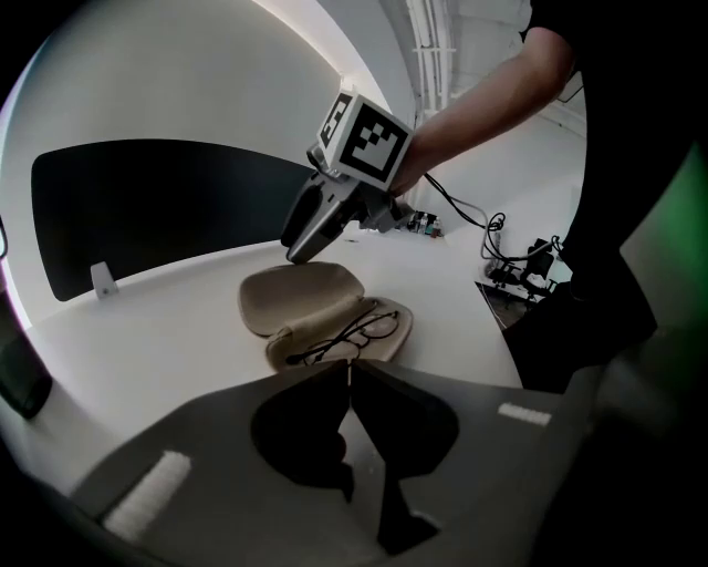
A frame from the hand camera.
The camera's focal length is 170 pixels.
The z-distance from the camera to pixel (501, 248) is 202.2cm.
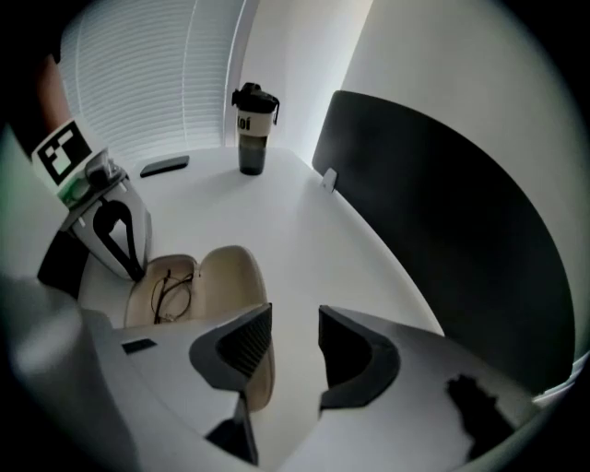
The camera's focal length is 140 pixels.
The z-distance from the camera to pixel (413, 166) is 17.8cm.
